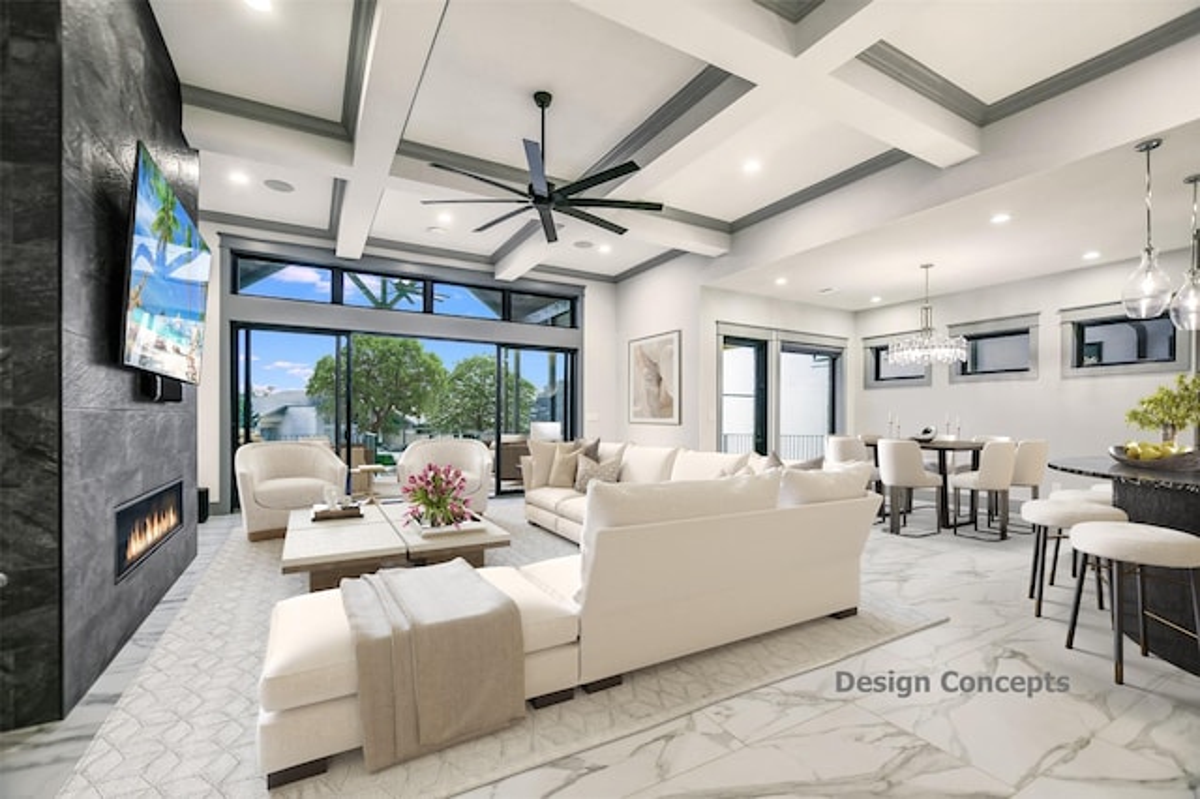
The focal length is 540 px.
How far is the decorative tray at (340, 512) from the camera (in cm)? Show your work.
Endpoints: (312, 514), (362, 511)
Physical size ≈ 35.6 cm
Size in pixels = √((362 − 312)² + (514 − 511)²) = 50 px
Depth = focal length × physical size / size in pixels = 540 × 35.6 / 50 = 384.5 cm
